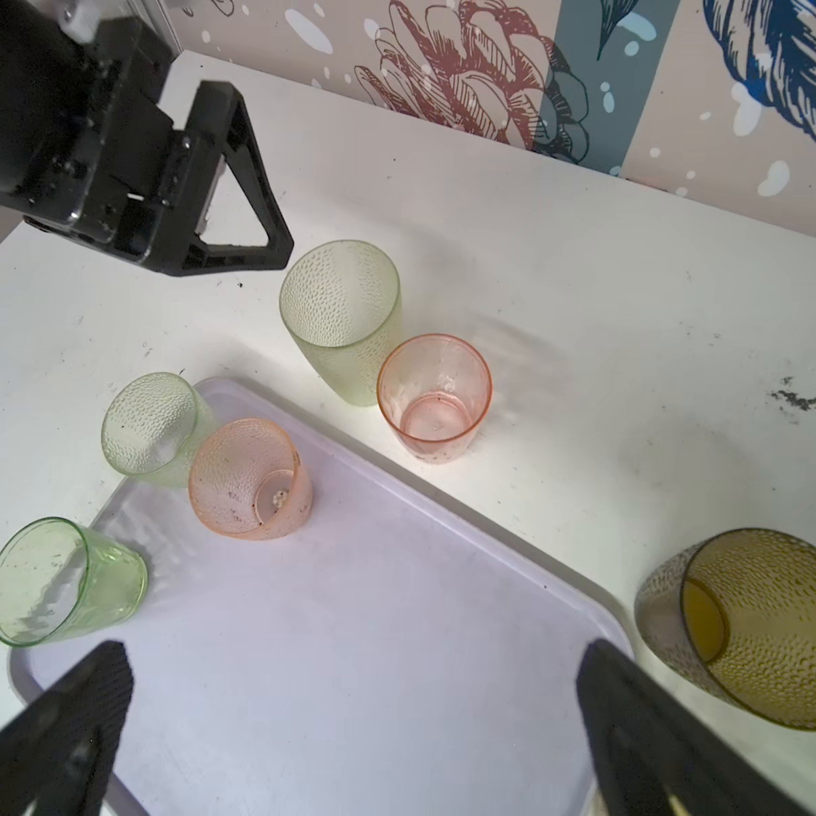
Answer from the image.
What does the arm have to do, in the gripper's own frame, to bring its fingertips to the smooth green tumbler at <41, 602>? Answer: 22.6 centimeters to the left; 18.5 centimeters down; 17.7 centimeters forward
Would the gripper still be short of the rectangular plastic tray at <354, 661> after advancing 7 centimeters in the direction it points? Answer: yes
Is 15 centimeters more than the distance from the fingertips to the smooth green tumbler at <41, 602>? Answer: no
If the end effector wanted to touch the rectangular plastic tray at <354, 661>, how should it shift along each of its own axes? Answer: 0.2 centimeters to the right; 20.2 centimeters down; 14.3 centimeters forward
